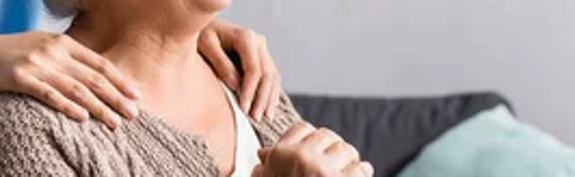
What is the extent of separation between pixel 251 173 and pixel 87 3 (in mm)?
244

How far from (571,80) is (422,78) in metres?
0.43

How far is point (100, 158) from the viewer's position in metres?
1.22

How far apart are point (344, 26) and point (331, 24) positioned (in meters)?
0.04

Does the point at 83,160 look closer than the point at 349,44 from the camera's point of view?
Yes

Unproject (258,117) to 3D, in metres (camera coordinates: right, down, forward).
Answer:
(-0.03, 0.03, 1.45)

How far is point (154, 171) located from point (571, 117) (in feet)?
9.20

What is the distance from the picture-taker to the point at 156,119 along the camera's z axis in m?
1.30

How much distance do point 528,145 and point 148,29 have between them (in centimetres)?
209

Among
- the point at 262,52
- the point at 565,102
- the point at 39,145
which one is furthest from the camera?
the point at 565,102

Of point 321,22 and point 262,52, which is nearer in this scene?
point 262,52

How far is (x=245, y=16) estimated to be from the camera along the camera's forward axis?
4137mm

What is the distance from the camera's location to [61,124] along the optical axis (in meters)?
1.21

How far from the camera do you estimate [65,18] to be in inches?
55.0

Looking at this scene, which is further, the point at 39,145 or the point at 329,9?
the point at 329,9

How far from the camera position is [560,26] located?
3.86 m

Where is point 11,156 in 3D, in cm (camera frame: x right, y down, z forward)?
(-24, 6, 118)

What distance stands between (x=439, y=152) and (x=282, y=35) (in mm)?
890

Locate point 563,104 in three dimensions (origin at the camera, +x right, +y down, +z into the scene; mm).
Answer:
(792, 47, 3908)

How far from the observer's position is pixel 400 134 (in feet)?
11.5

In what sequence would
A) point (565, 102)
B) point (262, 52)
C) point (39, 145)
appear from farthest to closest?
point (565, 102), point (262, 52), point (39, 145)

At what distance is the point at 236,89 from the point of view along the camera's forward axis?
4.84 feet

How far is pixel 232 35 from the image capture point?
151 cm
